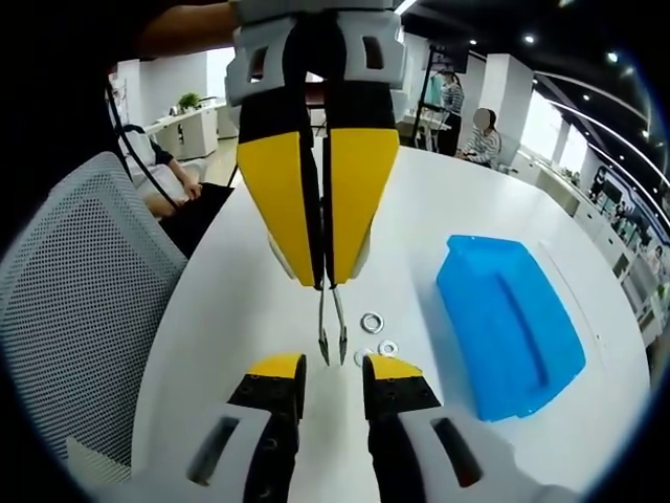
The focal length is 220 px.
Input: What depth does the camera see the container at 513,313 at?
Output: ~181 mm
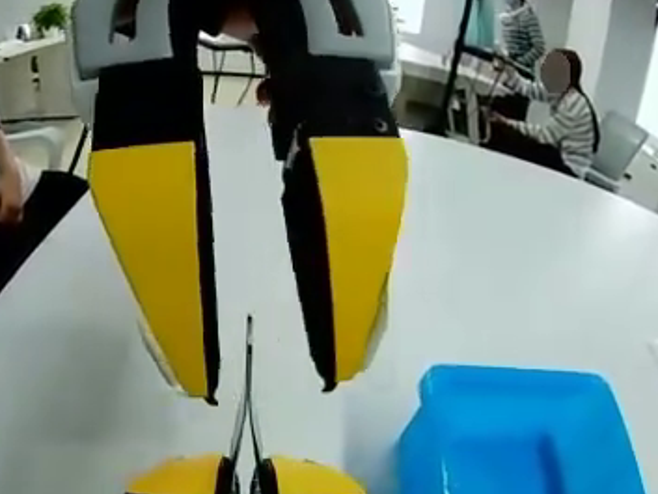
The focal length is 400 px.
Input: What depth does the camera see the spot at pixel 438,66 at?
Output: ~1918 mm
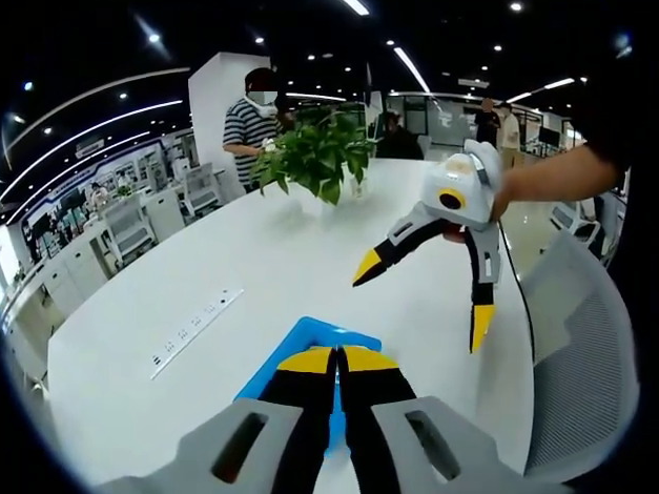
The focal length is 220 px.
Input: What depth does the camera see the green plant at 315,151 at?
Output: ~580 mm
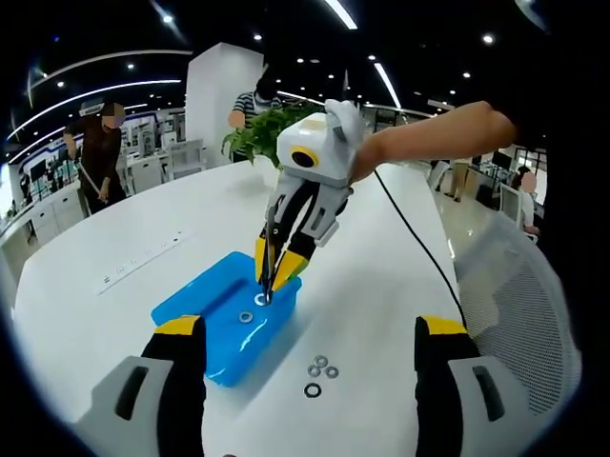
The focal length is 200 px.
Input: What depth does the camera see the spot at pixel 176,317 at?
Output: ~201 mm
